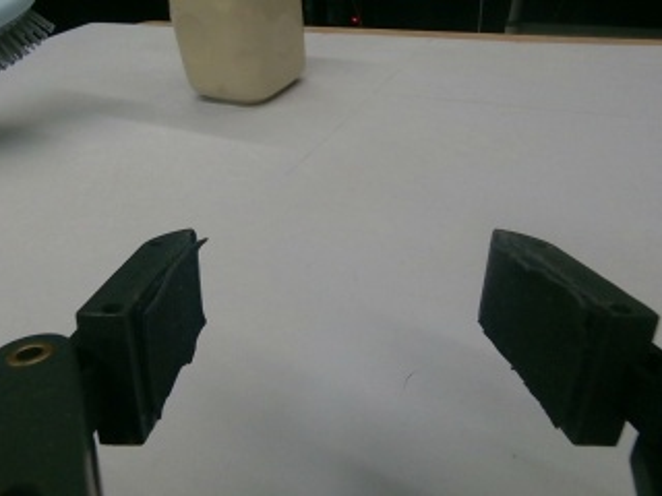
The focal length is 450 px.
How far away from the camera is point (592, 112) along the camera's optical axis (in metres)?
0.297

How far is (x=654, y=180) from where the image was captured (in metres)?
0.233

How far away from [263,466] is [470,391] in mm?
69

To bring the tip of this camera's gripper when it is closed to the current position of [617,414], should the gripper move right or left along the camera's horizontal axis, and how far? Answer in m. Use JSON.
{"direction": "right", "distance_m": 0.043}

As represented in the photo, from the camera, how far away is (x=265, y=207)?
0.235 metres

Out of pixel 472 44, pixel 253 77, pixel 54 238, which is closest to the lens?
pixel 54 238

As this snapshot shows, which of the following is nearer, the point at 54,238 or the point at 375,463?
the point at 375,463

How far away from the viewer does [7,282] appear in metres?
0.199

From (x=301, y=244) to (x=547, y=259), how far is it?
0.135 m

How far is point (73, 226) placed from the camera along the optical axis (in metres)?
0.232

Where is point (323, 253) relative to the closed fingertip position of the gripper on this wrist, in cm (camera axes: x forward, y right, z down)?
(9.1, -0.6, -0.4)

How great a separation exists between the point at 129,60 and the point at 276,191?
34.1cm

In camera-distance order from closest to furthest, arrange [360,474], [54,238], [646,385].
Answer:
[646,385]
[360,474]
[54,238]

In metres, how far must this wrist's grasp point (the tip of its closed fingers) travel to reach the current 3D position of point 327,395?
0.055

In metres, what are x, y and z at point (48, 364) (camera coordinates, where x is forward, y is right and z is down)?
(0.062, -0.041, 0.017)

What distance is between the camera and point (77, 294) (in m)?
0.191

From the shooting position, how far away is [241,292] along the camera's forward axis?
0.187m

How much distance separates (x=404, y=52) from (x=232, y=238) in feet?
0.969

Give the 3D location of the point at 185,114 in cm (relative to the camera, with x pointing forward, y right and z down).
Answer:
(34.1, -11.3, -10.3)

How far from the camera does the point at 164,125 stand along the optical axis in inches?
12.98

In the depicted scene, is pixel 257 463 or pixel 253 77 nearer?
pixel 257 463

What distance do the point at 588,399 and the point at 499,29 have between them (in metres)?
1.727

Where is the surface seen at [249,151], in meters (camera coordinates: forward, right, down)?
(0.285, -0.052, -0.061)

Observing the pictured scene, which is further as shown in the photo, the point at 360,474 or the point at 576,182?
the point at 576,182

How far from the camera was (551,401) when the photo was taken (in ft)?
0.265

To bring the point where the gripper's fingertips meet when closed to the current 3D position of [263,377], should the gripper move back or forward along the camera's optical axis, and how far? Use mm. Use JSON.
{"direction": "forward", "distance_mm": 41}
